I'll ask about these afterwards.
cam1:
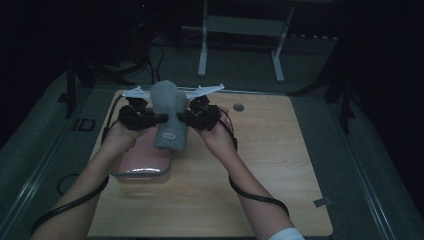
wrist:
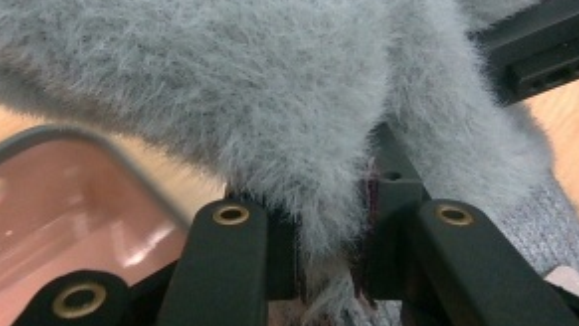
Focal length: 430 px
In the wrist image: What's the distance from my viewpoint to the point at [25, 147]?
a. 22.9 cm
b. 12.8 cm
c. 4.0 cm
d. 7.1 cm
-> a
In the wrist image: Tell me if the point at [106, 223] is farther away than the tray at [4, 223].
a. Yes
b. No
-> a
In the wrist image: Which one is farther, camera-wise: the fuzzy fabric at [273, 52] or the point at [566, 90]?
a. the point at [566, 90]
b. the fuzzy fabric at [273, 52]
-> a
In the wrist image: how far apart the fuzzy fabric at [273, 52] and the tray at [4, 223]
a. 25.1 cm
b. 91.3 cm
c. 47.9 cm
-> a
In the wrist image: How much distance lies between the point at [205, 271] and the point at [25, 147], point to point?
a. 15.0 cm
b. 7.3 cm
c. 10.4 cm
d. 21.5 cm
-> d
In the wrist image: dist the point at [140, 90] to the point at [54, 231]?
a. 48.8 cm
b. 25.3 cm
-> b
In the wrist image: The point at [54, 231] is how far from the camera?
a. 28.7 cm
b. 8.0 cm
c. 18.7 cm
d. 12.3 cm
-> a
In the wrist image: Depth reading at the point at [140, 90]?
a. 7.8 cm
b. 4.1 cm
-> a
